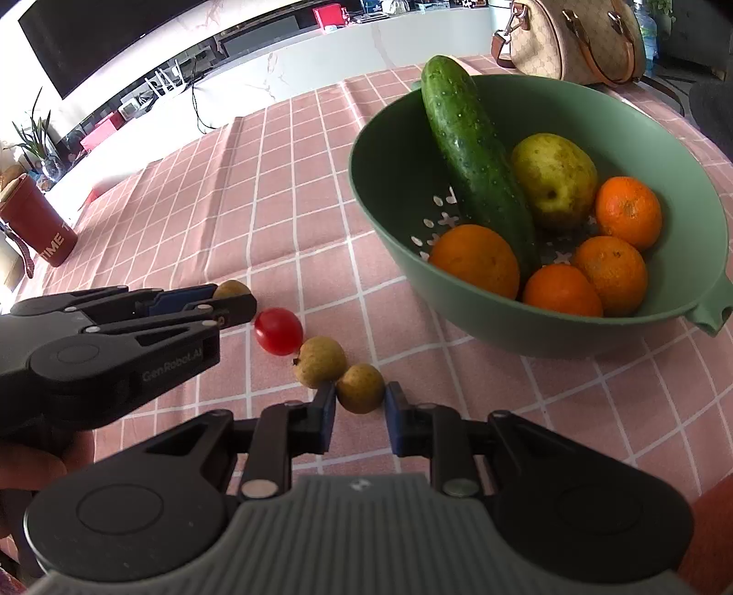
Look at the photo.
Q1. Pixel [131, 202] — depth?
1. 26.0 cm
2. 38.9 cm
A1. 2

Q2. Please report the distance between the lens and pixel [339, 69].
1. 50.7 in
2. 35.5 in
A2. 1

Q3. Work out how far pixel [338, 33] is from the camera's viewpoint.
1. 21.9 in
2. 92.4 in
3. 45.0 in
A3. 3

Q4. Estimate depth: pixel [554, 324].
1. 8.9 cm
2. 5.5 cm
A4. 1

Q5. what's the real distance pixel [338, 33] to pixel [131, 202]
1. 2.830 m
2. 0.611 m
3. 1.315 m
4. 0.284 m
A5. 3

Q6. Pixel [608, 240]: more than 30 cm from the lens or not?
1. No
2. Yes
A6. 1

